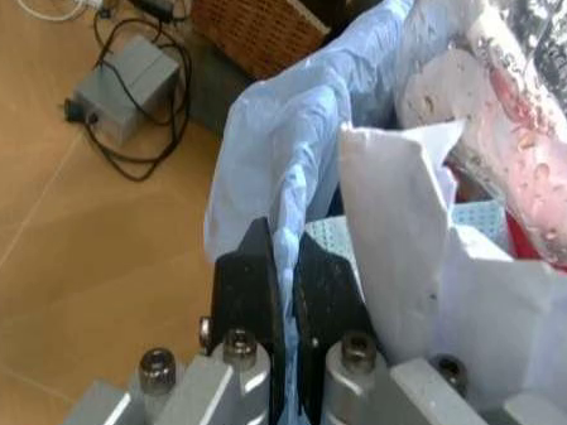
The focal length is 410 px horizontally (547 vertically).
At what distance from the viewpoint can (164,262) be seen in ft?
2.54

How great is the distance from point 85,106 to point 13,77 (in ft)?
0.55

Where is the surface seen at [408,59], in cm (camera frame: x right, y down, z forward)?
(3.6, -3.4, 12.6)

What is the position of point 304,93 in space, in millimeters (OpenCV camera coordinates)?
(6, -28, 130)

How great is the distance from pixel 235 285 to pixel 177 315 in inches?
26.32

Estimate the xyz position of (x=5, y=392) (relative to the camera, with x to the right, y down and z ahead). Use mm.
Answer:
(-409, 199, 550)

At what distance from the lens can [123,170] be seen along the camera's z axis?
84.1 centimetres

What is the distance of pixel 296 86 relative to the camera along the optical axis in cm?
13.5

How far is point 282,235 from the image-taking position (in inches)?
4.09

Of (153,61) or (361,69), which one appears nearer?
(361,69)

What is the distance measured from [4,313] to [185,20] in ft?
2.67

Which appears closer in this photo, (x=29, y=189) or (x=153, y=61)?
(x=29, y=189)

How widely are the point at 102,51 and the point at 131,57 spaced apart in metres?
0.10

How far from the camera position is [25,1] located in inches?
38.33

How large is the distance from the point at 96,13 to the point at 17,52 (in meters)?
0.24

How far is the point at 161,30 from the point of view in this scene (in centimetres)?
112.2

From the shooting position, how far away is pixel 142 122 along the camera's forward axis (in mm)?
926

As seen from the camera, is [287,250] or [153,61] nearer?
[287,250]

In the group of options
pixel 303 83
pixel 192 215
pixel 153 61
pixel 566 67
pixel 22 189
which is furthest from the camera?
pixel 153 61

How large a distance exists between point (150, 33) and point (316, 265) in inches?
44.36

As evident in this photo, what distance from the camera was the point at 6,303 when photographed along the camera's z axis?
0.61 meters

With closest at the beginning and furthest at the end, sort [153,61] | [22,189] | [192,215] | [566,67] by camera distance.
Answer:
[566,67] → [22,189] → [192,215] → [153,61]

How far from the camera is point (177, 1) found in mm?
1216
